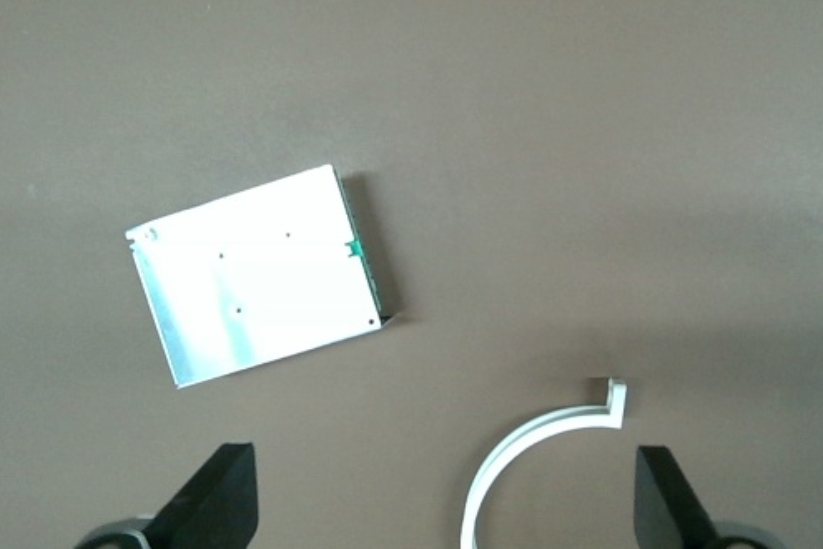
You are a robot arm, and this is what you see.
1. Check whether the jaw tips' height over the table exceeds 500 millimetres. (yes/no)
no
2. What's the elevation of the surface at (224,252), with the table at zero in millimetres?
38
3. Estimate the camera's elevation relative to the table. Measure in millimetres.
401
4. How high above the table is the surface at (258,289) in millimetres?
37
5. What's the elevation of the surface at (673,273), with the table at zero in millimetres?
0
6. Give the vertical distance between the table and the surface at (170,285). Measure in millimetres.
38
